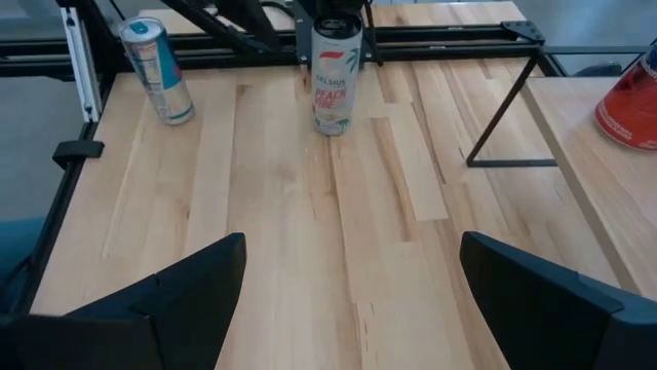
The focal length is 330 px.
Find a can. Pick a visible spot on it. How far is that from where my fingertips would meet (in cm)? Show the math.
Where the fingertips would meet: pixel (357, 243), depth ≈ 10.9 cm
Can: pixel (339, 26), depth ≈ 36.1 cm
Ahead = object depth − fingertip depth = 36.1 − 10.9 = 25.2 cm
Right of the fingertips ≈ 0.5 cm
Down from the fingertips ≈ -19.3 cm
Total distance = √(ahead² + right² + down²) = √(25.2² + 0.5² + (-19.3)²) = 31.7 cm
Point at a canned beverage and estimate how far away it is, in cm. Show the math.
Location: (142, 32)
Opposite edges: (139, 77), (176, 62)
Apparent size = √((176 − 139)² + (77 − 62)²) = 40 px
True size ≈ 4.9 cm
Depth = focal length × true size ÷ apparent size = 330 × 4.9 ÷ 40 = 40.4 cm
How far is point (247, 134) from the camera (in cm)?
47.6
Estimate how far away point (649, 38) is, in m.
2.07
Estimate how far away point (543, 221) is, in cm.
41.3
